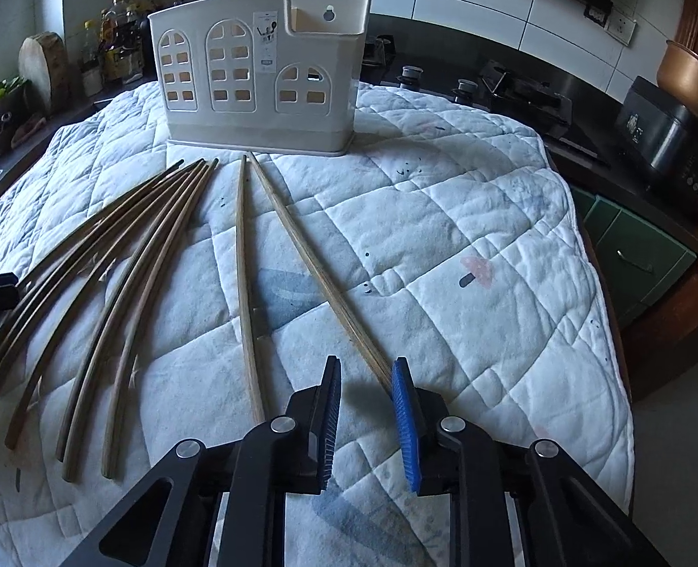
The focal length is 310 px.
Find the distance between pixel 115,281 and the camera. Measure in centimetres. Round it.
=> The depth is 15 centimetres.
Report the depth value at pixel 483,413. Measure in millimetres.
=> That's 127 millimetres.
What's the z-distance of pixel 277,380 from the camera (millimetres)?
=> The camera is 131 millimetres from pixel 277,380.
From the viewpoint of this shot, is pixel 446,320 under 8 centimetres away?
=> No.
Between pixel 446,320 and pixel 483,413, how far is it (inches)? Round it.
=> My estimate is 2 inches.
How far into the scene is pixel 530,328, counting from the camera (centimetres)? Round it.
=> Estimated at 16 centimetres.
